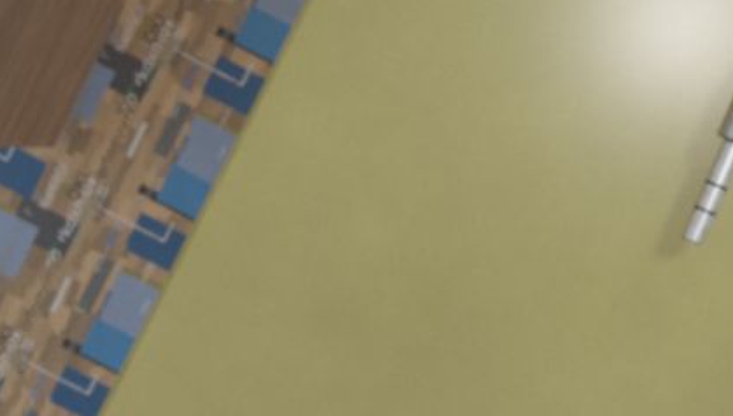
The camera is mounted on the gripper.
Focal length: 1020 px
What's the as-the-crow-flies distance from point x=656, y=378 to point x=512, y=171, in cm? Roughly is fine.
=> about 7 centimetres
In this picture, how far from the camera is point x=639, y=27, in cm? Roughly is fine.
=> about 28 centimetres
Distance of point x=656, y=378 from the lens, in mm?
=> about 281 millimetres
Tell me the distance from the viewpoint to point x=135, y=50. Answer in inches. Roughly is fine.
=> about 41 inches
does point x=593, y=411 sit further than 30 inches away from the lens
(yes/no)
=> no
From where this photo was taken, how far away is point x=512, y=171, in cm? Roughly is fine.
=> about 28 centimetres
